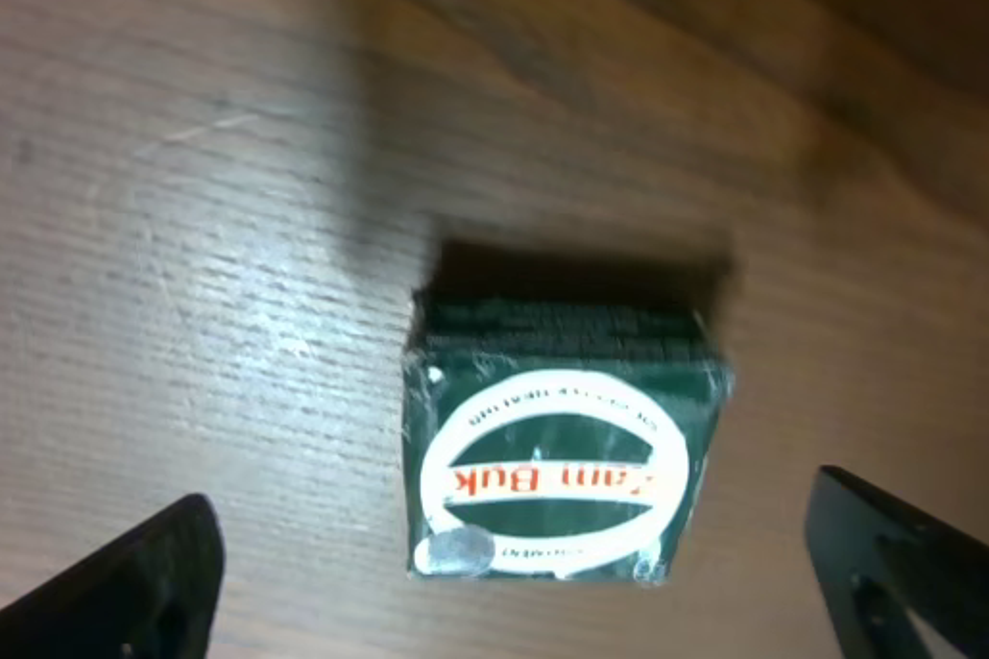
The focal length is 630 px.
[request] If you want to line up with the dark green Zam-Buk box at (569,379), is it a left or a right move?
[reply] Right.
[request] How far forward is the dark green Zam-Buk box at (569,379), measured from the fingertips along where the gripper points? [inches] Round it.
[reply] 1 inch.
[request] Up or down in my own frame, to aim at the dark green Zam-Buk box at (569,379)?
[reply] Up.
